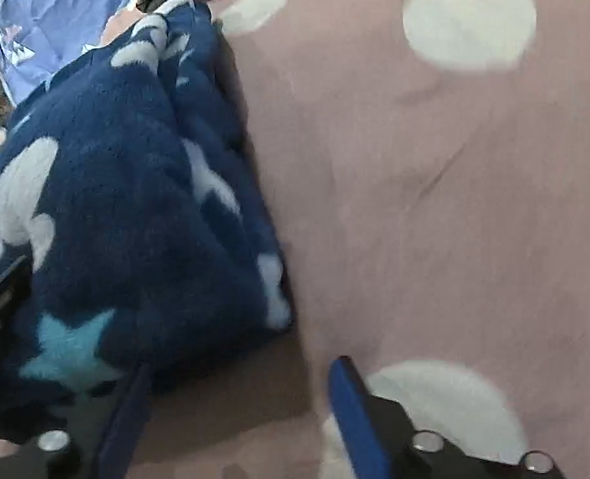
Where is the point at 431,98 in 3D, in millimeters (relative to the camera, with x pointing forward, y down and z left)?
(145, -56, -55)

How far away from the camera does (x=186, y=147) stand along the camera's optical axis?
0.152m

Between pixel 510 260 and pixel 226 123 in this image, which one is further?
pixel 226 123

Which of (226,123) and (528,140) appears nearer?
(528,140)

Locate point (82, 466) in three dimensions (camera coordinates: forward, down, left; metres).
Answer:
(0.062, 0.046, 0.042)

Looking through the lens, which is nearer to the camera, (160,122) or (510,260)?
(510,260)

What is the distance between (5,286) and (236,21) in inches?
9.95

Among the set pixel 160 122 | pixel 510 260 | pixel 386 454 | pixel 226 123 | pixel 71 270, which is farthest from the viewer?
pixel 226 123

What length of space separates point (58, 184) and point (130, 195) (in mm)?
40

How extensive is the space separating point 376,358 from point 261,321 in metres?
0.038

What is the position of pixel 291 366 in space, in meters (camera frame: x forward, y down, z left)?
(0.129, 0.042, 0.001)

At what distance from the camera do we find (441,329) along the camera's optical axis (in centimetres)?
10.8

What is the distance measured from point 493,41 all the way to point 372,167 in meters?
0.078

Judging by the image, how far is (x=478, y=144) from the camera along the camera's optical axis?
4.94 inches

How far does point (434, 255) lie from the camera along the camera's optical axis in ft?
0.391

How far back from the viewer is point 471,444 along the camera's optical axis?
0.087m

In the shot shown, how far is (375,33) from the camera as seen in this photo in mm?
178

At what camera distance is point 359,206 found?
14.3 centimetres

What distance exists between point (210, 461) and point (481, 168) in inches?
5.45

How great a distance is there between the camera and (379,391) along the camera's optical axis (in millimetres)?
108

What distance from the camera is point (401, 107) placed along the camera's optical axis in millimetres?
152

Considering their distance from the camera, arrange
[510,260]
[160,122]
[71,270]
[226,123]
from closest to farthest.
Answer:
[510,260], [71,270], [160,122], [226,123]

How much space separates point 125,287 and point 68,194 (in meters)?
0.049
